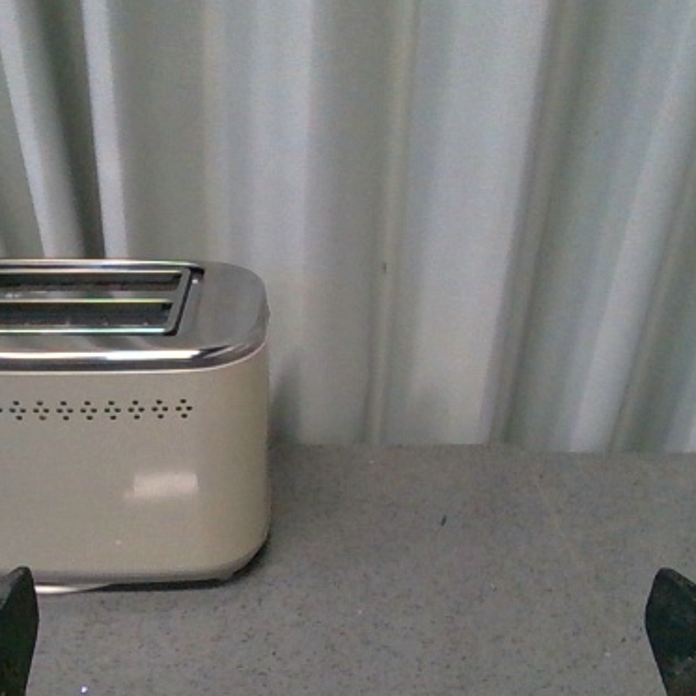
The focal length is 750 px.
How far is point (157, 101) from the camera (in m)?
0.546
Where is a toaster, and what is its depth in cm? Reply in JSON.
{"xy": [69, 433], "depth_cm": 42.3}
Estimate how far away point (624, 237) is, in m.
0.566
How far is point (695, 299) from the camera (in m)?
0.608
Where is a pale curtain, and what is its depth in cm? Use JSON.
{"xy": [508, 189], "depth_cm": 53.6}
